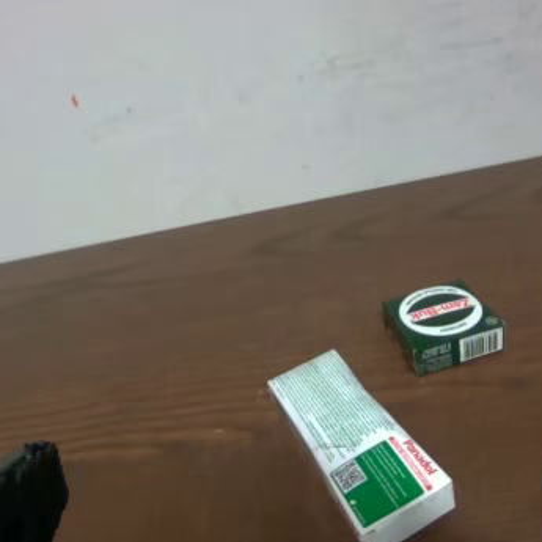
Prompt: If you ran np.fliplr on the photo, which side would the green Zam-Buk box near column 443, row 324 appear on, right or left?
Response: left

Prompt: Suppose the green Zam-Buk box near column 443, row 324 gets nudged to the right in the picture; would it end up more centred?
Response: no

